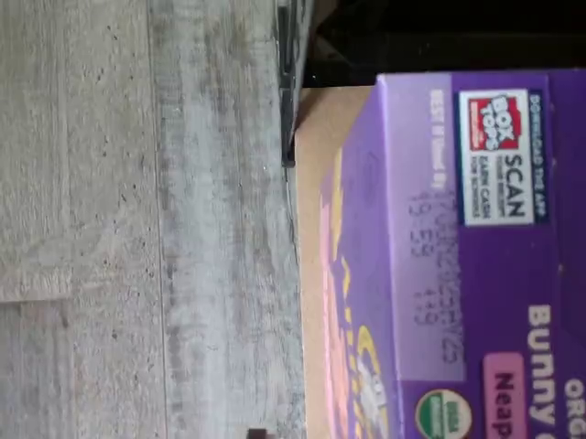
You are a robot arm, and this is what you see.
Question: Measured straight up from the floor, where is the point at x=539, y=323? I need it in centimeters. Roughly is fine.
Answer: 28 centimeters

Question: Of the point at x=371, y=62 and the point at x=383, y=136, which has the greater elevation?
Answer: the point at x=383, y=136

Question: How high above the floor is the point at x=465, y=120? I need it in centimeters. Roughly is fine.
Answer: 28 centimeters

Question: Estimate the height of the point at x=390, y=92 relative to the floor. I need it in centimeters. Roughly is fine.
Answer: 27 centimeters

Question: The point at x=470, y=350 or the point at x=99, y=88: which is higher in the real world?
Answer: the point at x=470, y=350

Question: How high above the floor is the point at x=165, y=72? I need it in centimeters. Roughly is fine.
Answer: 0 centimeters

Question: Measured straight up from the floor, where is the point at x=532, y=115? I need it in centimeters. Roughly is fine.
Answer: 28 centimeters

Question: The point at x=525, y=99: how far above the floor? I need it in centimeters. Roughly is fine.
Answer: 28 centimeters

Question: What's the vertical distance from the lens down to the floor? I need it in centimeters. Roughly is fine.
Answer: 37 centimeters

